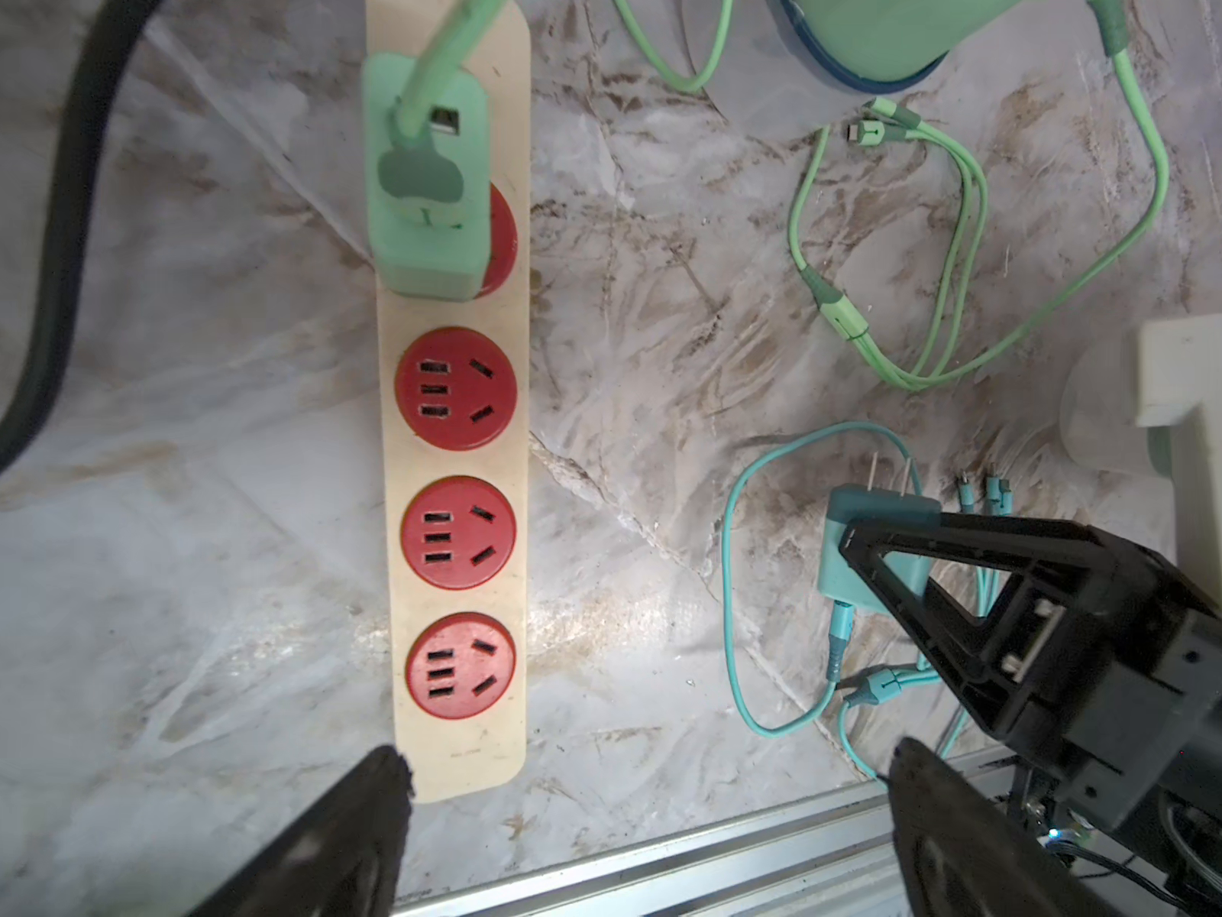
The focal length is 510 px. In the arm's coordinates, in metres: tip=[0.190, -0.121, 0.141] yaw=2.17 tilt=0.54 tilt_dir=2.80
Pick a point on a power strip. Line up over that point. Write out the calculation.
Power strip: at (453, 468)
Spot straight below the gripper: (524, 582)
Offset right in the picture: about -0.022 m
Offset up in the picture: about 0.040 m
Picture right, in the arm's axes = (cos(yaw), sin(yaw)) = (cos(2.17), sin(2.17)) = (-0.564, 0.826)
Picture up, in the arm's axes = (-sin(yaw), cos(yaw)) = (-0.826, -0.564)
Move = offset right * picture right + offset up * picture up = -0.022 * (-0.564, 0.826) + 0.040 * (-0.826, -0.564) = (-0.021, -0.041) m
Target = tip + move = (0.190, -0.121) + (-0.021, -0.041) = (0.169, -0.162) m
Length of the move = sqrt((-0.021)^2 + (-0.041)^2) = 0.046 m
Already lined up (within 0.02 m)? 0.046 >= 0.02, so no
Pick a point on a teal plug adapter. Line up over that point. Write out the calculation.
Teal plug adapter: at (860, 509)
Spot straight below the gripper: (524, 582)
Offset right in the picture: about 0.130 m
Offset up in the picture: about 0.018 m
Picture right, in the arm's axes = (cos(yaw), sin(yaw)) = (cos(2.17), sin(2.17)) = (-0.564, 0.826)
Picture up, in the arm's axes = (-sin(yaw), cos(yaw)) = (-0.826, -0.564)
Move = offset right * picture right + offset up * picture up = 0.130 * (-0.564, 0.826) + 0.018 * (-0.826, -0.564) = (-0.088, 0.097) m
Target = tip + move = (0.190, -0.121) + (-0.088, 0.097) = (0.102, -0.024) m
Length of the move = sqrt((-0.088)^2 + 0.097^2) = 0.131 m
Already lined up (within 0.02 m)? 0.131 >= 0.02, so no
